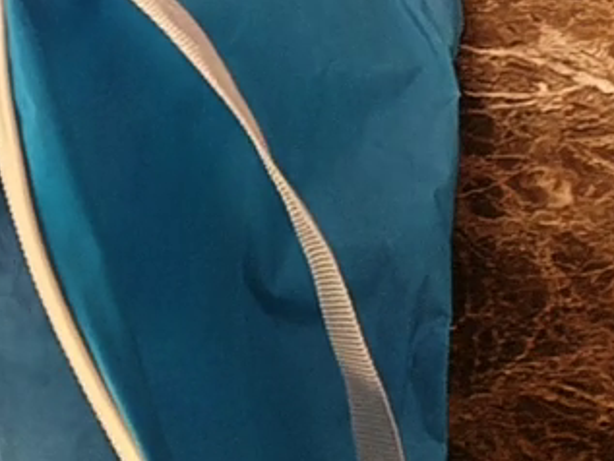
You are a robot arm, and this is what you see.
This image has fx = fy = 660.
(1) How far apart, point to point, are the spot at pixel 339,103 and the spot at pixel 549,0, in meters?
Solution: about 0.131 m
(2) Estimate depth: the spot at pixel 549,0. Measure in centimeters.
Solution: about 26.1 cm
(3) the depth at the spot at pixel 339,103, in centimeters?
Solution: about 19.3 cm
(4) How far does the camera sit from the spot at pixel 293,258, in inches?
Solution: about 6.6 in
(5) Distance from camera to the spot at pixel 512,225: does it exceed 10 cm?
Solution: yes
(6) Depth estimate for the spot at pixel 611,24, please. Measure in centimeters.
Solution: about 24.2 cm
